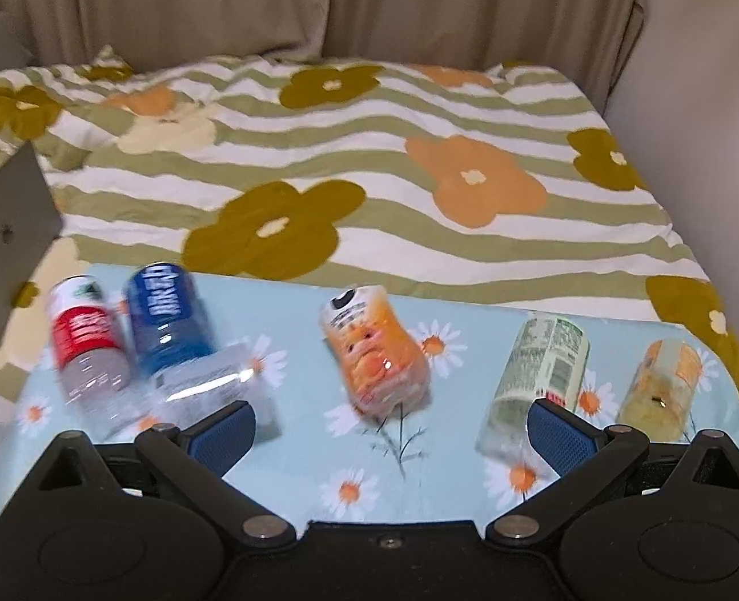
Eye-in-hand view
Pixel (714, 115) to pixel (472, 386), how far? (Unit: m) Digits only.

0.948

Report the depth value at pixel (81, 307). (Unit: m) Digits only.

0.280

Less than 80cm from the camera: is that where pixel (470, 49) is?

no

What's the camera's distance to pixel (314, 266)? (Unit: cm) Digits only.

60.0

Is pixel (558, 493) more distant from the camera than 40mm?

yes

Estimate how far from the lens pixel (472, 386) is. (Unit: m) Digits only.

0.325

